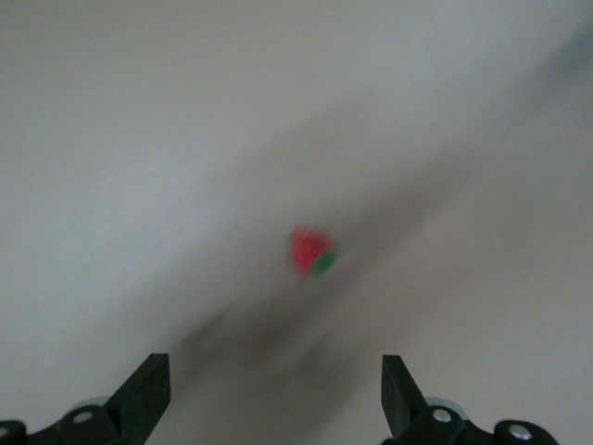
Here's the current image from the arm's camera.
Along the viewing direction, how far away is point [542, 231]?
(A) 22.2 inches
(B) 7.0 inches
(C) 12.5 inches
(C) 12.5 inches
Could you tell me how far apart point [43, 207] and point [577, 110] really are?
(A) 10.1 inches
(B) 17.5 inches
(B) 17.5 inches
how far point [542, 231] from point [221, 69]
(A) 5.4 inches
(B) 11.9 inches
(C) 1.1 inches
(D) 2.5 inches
(B) 11.9 inches
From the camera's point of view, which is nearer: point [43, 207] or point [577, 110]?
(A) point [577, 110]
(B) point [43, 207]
(B) point [43, 207]
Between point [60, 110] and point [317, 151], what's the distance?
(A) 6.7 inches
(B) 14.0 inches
(A) 6.7 inches
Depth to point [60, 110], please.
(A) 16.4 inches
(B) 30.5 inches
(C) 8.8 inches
(C) 8.8 inches
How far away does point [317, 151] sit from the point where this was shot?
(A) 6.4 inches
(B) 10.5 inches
(B) 10.5 inches
